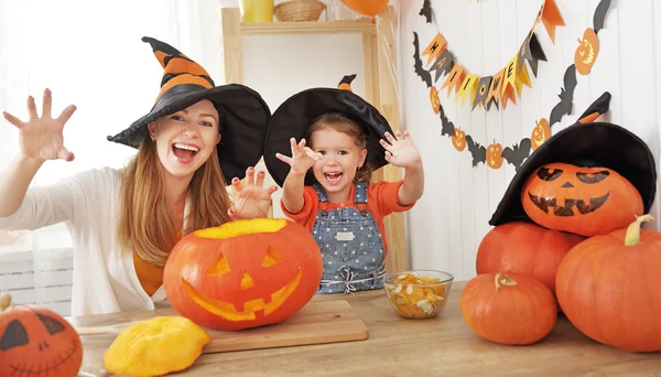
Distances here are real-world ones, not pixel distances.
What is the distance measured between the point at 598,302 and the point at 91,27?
2.24m

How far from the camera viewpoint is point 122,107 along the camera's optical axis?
232 cm

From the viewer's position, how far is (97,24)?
2.30m

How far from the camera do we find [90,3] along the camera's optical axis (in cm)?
229

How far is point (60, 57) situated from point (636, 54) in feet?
7.04

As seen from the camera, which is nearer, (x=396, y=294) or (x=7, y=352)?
(x=7, y=352)

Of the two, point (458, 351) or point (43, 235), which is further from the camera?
point (43, 235)

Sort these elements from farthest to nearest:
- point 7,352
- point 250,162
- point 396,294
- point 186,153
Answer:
point 250,162, point 186,153, point 396,294, point 7,352

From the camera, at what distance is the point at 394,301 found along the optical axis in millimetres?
1014

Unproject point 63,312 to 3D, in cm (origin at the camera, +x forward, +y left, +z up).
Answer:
(227, 113, -52)

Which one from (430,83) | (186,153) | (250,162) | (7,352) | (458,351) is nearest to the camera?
(7,352)

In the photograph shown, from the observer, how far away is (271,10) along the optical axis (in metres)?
2.26

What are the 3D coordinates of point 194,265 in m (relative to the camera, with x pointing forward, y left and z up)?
(0.93, 0.24, -0.13)

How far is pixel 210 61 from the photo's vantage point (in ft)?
7.89

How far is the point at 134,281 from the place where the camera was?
1.34 metres

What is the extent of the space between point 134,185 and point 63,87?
3.69 ft

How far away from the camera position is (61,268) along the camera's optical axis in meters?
2.23

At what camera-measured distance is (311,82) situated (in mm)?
2545

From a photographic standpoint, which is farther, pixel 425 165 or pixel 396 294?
pixel 425 165

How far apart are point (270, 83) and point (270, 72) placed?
51 millimetres

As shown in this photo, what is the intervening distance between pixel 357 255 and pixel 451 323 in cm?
59

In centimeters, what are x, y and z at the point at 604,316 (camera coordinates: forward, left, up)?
(77, -39, -18)

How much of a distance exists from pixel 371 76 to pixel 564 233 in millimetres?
1690
